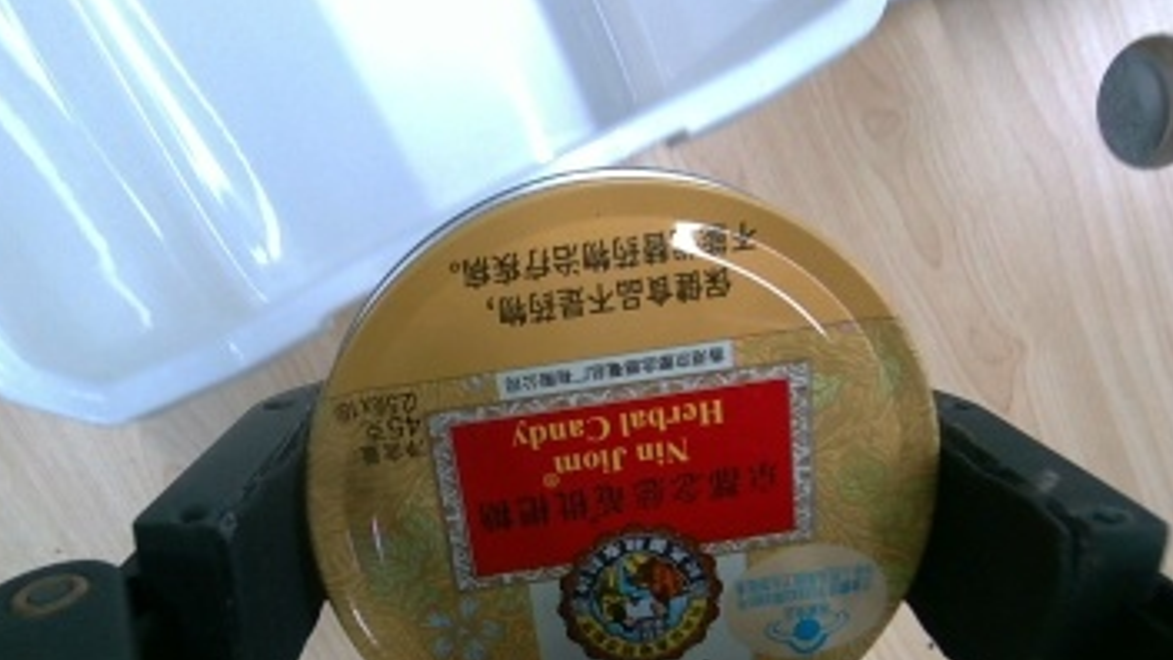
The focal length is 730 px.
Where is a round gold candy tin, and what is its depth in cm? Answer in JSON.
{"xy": [621, 471], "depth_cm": 7.5}
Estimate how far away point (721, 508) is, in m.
0.08
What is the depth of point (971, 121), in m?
0.27
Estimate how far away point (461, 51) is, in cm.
23.8
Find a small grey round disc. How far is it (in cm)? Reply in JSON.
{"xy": [1154, 98], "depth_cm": 27.6}
